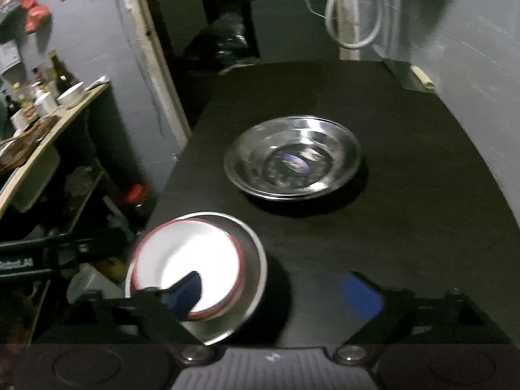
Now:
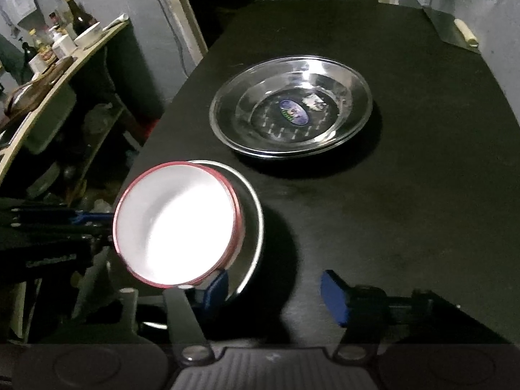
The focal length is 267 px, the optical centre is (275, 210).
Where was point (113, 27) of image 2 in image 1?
[95, 89]
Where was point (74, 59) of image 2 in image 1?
[58, 118]
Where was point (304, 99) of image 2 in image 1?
[301, 153]
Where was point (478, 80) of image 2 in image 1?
[439, 117]
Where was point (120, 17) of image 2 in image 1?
[101, 79]
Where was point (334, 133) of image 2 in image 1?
[335, 176]
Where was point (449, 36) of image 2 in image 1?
[409, 83]
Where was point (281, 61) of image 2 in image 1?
[279, 120]
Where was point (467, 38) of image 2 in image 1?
[424, 82]
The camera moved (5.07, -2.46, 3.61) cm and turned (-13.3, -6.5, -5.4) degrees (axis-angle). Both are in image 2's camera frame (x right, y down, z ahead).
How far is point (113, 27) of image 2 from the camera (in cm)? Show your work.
Same point in image 1: (95, 89)
Lens distortion: too large to triangulate
Estimated depth: about 72.0 cm
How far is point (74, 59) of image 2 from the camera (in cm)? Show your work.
Same point in image 1: (58, 118)
Lens distortion: too large to triangulate
Estimated depth: about 63.9 cm
